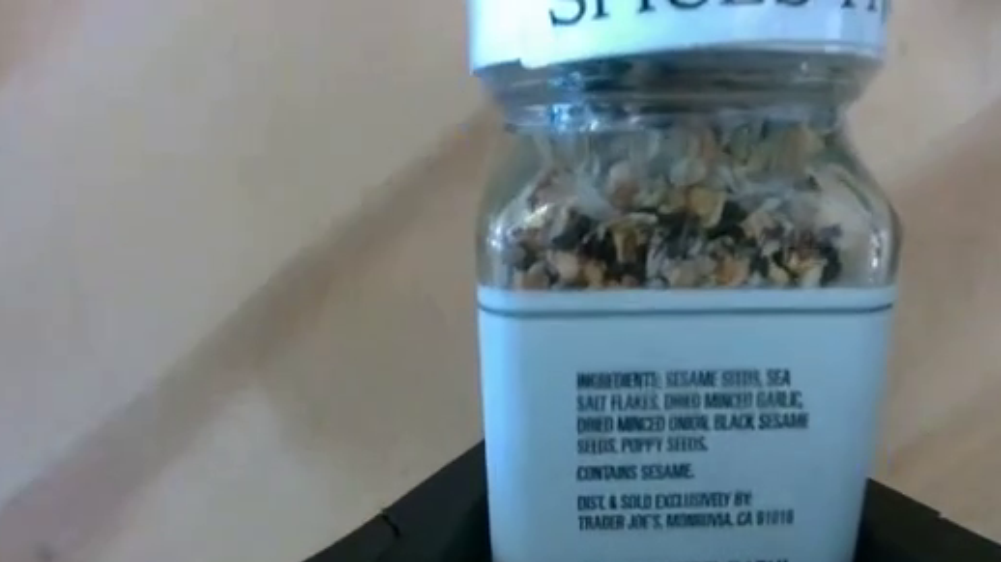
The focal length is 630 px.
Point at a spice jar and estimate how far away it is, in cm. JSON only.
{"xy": [686, 230], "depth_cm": 5.9}
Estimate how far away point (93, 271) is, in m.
0.099
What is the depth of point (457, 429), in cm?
10.9
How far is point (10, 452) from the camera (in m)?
0.107
